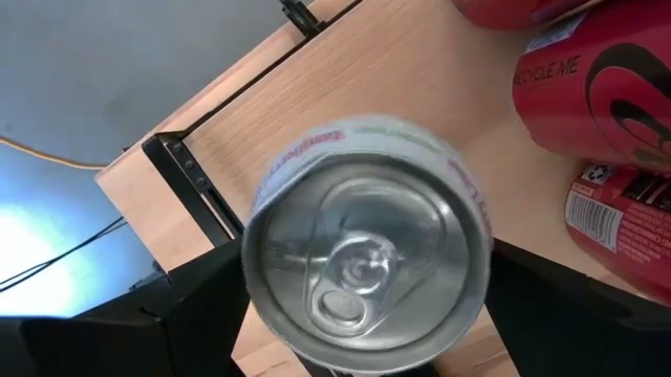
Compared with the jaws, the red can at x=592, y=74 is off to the right.
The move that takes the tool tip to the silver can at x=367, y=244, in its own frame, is 0cm left, 2cm up and 3cm back.
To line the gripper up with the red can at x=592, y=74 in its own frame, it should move 7cm right and 5cm up.
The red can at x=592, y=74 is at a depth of 10cm.
